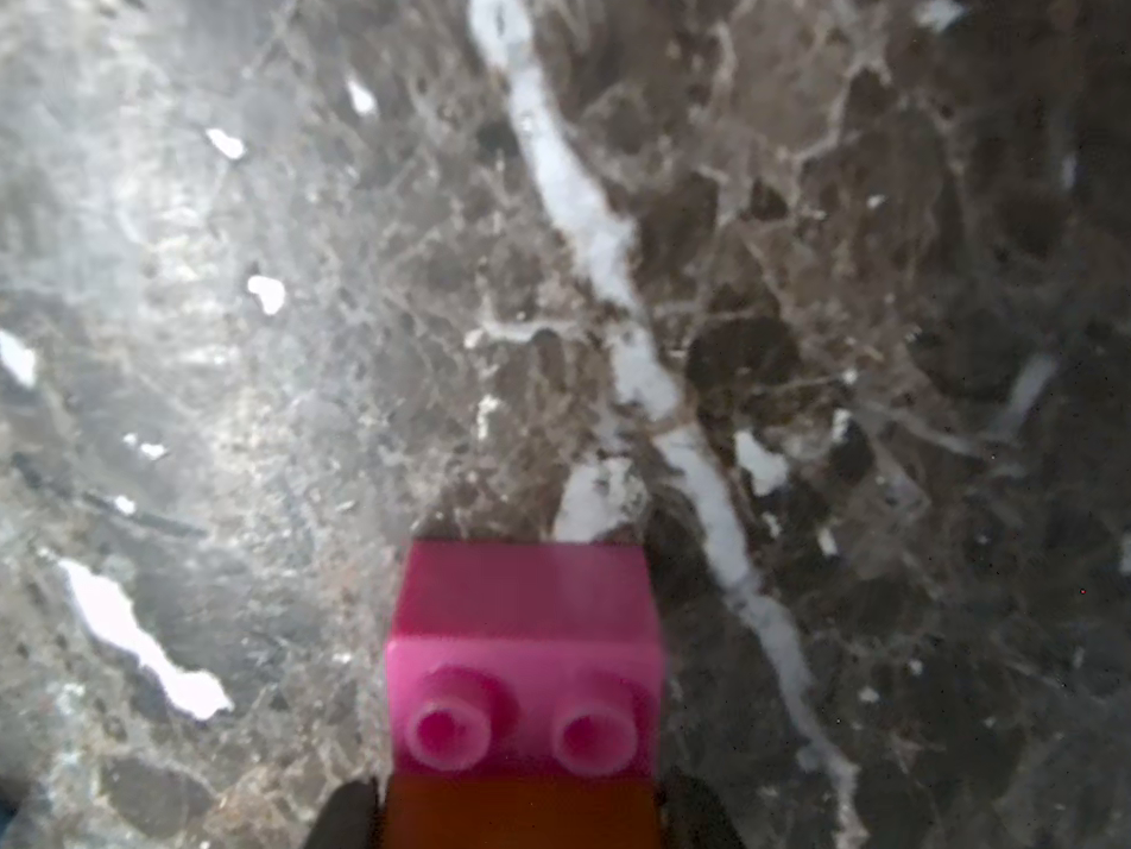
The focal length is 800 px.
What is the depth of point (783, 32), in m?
0.083
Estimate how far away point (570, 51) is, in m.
0.085
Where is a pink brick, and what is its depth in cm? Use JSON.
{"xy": [522, 651], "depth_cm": 8.8}
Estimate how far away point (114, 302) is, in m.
0.097
